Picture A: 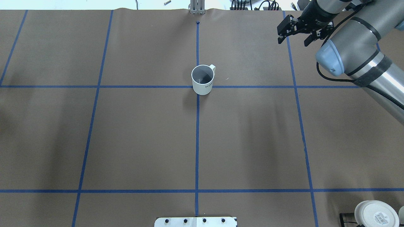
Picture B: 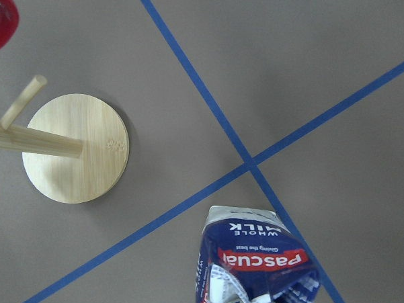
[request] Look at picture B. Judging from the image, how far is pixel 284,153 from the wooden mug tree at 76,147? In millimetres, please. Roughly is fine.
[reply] 237
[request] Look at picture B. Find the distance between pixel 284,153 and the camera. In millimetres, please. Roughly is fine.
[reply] 361
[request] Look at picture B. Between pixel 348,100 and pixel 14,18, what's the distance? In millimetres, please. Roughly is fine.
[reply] 335
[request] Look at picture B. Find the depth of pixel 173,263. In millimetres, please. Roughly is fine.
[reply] 361
